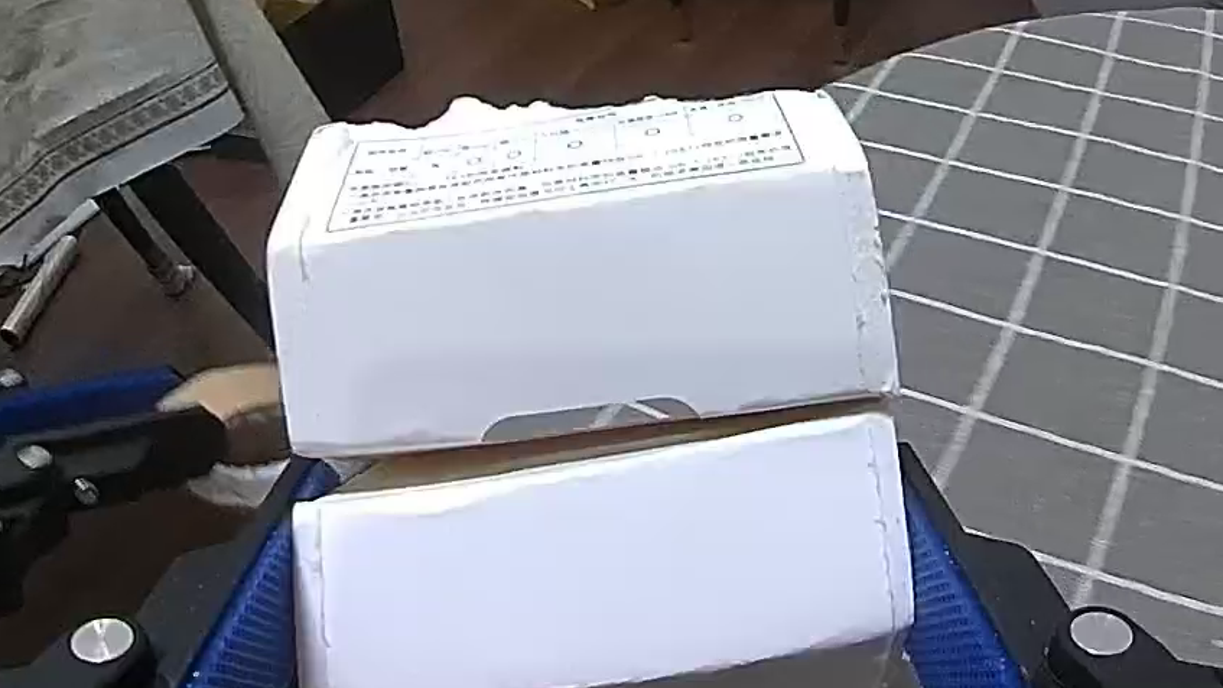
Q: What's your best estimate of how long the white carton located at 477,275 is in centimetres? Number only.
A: 7.3
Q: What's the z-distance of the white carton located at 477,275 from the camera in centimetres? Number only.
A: 10.2
